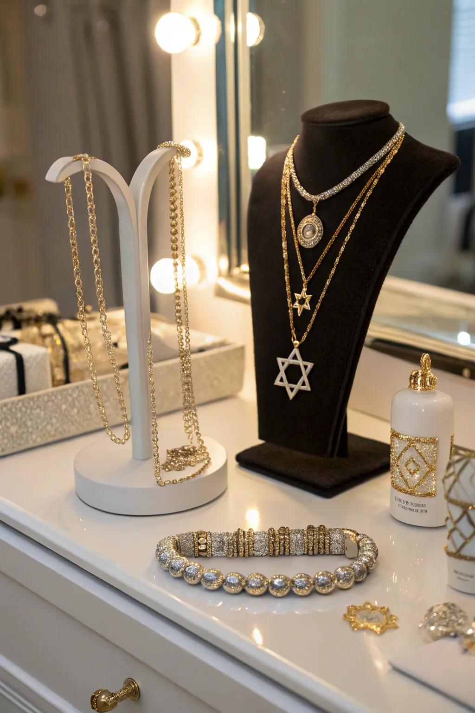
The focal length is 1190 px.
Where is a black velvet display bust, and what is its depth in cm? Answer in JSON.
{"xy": [345, 300], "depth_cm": 81.6}
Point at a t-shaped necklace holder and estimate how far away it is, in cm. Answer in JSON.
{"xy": [131, 459], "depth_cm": 83.8}
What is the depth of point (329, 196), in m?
0.83
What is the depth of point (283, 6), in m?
0.99
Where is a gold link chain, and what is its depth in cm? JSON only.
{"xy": [98, 294], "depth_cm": 79.5}
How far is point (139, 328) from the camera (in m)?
0.82
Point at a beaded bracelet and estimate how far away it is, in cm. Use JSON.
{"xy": [271, 548], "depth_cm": 74.8}
